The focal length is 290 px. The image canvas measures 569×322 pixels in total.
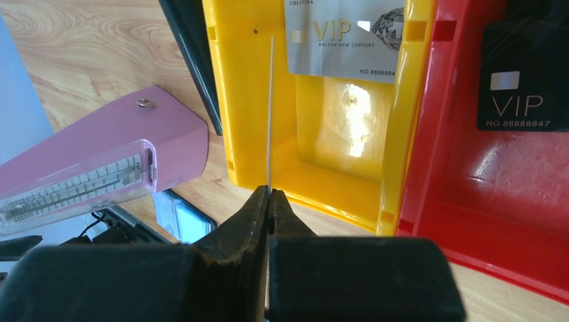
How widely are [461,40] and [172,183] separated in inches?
12.72

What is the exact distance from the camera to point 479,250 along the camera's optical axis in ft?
0.551

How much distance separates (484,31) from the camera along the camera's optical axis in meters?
0.137

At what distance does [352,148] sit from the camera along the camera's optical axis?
0.231 metres

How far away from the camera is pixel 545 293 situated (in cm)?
15.4

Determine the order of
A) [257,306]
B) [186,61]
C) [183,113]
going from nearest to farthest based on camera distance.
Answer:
[257,306] → [186,61] → [183,113]

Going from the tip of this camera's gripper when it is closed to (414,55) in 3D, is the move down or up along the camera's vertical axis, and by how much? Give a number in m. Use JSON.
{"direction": "up", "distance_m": 0.058}

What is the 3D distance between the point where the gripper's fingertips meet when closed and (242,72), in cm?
8.5

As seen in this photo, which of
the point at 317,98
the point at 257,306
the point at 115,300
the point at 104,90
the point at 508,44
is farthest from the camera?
the point at 104,90

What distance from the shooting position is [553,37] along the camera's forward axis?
12.4 cm

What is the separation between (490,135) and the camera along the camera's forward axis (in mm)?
170

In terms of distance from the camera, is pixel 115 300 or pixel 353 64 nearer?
pixel 115 300

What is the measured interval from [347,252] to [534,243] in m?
0.200

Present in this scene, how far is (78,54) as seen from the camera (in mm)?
451

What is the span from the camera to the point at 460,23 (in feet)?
0.320

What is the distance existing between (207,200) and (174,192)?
8.1 centimetres

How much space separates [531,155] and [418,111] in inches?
3.88

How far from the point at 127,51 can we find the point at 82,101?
229 millimetres

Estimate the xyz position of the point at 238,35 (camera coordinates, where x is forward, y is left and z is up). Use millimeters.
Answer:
(175, 26, 75)

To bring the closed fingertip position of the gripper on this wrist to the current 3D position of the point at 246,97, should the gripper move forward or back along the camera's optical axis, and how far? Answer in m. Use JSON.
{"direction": "forward", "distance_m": 0.045}

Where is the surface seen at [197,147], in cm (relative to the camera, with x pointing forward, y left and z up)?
(33.4, 9.7, 1.4)

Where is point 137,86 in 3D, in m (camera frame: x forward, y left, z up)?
(0.388, 0.196, 0.099)

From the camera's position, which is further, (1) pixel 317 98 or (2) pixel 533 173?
(1) pixel 317 98

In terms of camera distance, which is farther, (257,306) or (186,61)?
(186,61)

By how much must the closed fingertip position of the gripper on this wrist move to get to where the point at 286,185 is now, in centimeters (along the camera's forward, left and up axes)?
(9.0, -1.0, -0.4)

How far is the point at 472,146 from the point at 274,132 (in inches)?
5.34

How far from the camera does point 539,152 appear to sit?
16.0cm
